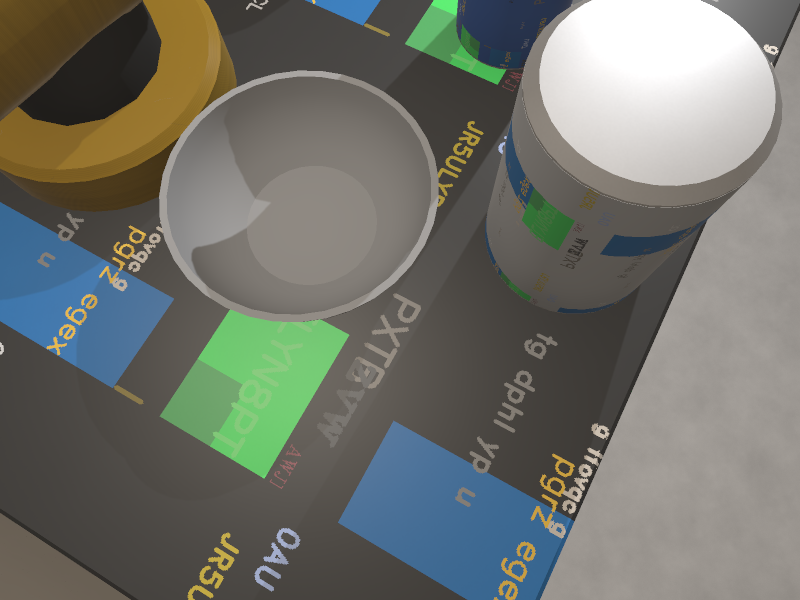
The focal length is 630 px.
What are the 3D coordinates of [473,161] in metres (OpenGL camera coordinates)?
(0.035, 0.065, -0.295)

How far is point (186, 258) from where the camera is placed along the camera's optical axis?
0.805ft

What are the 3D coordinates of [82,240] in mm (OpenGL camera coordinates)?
(-145, 27, -287)

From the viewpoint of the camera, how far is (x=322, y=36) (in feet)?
1.047

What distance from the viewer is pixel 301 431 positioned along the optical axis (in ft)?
0.846

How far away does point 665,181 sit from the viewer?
0.168m

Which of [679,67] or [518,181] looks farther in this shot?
[518,181]

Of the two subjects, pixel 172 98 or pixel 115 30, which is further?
pixel 172 98

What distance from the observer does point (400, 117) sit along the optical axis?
261mm

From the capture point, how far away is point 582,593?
864mm

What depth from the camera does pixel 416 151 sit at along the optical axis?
0.261 m

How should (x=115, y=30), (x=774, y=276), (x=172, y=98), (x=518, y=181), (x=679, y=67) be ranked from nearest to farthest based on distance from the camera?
(x=679, y=67)
(x=518, y=181)
(x=115, y=30)
(x=172, y=98)
(x=774, y=276)

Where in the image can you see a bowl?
(299,196)

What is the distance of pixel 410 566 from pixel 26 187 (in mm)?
230

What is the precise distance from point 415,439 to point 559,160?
132 mm

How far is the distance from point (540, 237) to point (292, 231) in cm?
11.8

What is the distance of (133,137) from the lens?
262 millimetres

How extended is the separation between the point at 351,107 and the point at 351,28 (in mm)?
71
